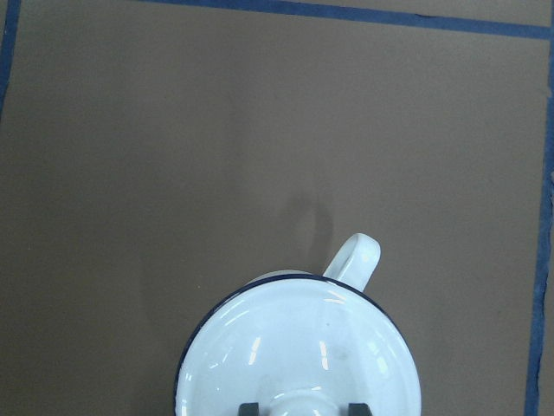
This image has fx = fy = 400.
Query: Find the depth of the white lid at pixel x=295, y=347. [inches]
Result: 6.5 inches
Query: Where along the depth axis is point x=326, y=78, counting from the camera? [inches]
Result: 11.3 inches
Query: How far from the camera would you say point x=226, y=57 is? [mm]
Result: 288 millimeters
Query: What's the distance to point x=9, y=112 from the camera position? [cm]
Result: 28.7 centimeters
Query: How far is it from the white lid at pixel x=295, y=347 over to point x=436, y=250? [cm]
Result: 15.6 centimeters
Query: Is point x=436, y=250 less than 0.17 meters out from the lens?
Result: nope
